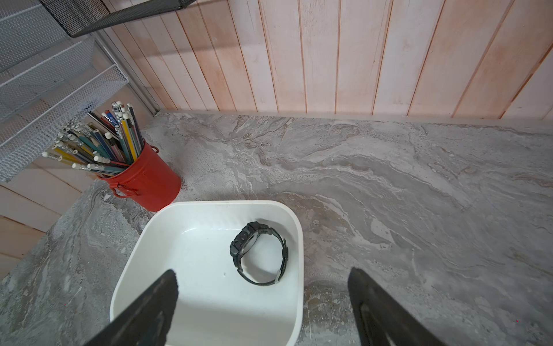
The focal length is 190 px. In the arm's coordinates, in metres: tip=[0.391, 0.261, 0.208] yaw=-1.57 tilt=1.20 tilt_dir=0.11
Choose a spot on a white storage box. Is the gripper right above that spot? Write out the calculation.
White storage box: at (229, 311)
Where the gripper would land: (302, 317)
Gap right in the picture ≈ -0.106 m
Gap up in the picture ≈ 0.015 m
Picture right, in the arm's axes = (cos(yaw), sin(yaw)) = (cos(-1.57), sin(-1.57)) = (0.001, -1.000)
Picture up, in the arm's axes = (-sin(yaw), cos(yaw)) = (1.000, 0.001)
Move = gap right * picture right + gap up * picture up = -0.106 * (0.001, -1.000) + 0.015 * (1.000, 0.001) = (0.015, 0.106) m
New position = tip + move = (0.391, 0.261) + (0.015, 0.106) = (0.406, 0.367) m
Length of the move = sqrt(0.015^2 + 0.106^2) = 0.107 m
Lined up (within 0.02 m)? 0.107 >= 0.02, so no
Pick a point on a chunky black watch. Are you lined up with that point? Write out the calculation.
Chunky black watch: at (242, 243)
Where the gripper would land: (302, 317)
Gap right in the picture ≈ -0.075 m
Gap up in the picture ≈ 0.084 m
Picture right, in the arm's axes = (cos(yaw), sin(yaw)) = (cos(-1.57), sin(-1.57)) = (0.001, -1.000)
Picture up, in the arm's axes = (-sin(yaw), cos(yaw)) = (1.000, 0.001)
Move = gap right * picture right + gap up * picture up = -0.075 * (0.001, -1.000) + 0.084 * (1.000, 0.001) = (0.084, 0.075) m
New position = tip + move = (0.391, 0.261) + (0.084, 0.075) = (0.475, 0.336) m
Length of the move = sqrt(0.084^2 + 0.075^2) = 0.113 m
Lined up (within 0.02 m)? 0.113 >= 0.02, so no
